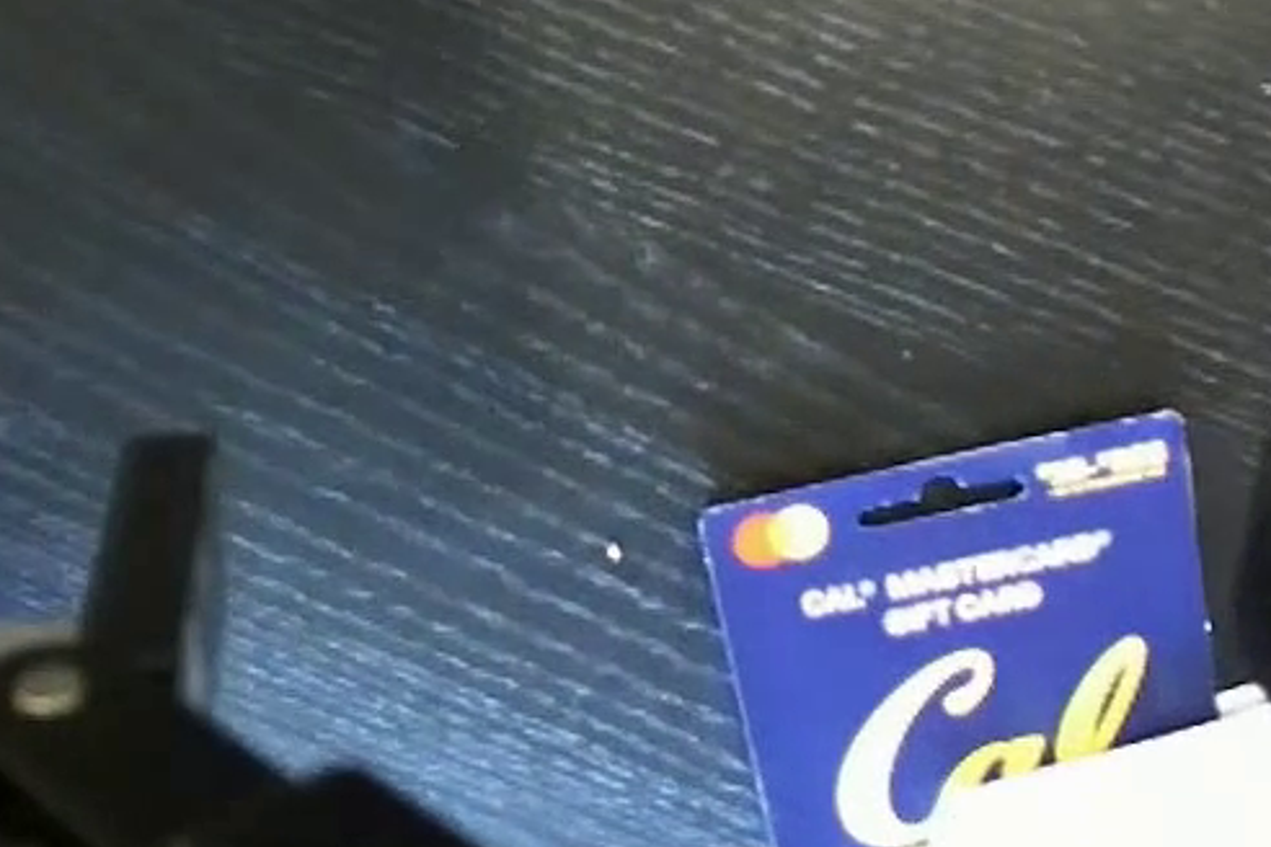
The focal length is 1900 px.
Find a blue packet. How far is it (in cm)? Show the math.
Pixel: (957, 597)
Endpoints: (744, 727), (1206, 626)
Apparent size = sqrt((1206 - 744)^2 + (727 - 626)^2) = 473 px
Physical size ≈ 9.3 cm
Depth = focal length * physical size / apparent size = 1900 * 9.3 / 473 = 37.4 cm
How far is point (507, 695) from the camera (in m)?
0.389
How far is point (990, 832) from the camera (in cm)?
39.3
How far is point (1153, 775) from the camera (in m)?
0.388
